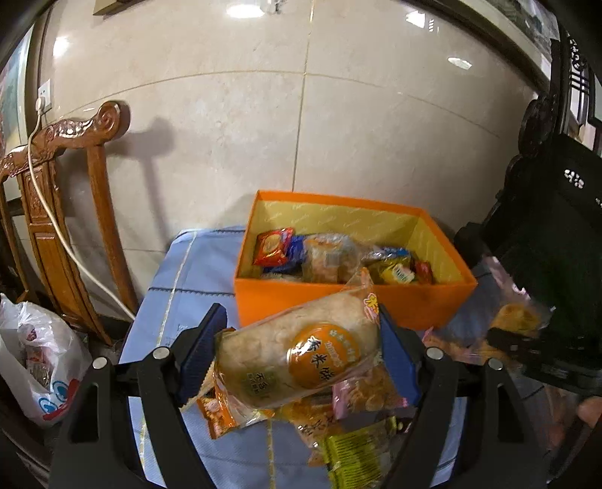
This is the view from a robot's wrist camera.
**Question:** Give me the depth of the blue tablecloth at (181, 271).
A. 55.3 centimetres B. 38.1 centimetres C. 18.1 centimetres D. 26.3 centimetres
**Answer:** B

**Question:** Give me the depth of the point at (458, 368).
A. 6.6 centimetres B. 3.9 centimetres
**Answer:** A

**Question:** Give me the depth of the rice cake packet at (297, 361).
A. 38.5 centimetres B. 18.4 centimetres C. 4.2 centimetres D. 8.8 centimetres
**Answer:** D

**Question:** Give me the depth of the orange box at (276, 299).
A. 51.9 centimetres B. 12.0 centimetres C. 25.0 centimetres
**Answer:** C

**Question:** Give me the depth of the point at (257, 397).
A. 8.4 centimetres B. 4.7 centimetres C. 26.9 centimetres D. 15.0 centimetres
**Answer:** A

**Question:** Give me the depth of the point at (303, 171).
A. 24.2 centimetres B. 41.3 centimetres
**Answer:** B

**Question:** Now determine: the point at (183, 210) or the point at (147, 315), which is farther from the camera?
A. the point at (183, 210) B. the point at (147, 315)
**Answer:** A

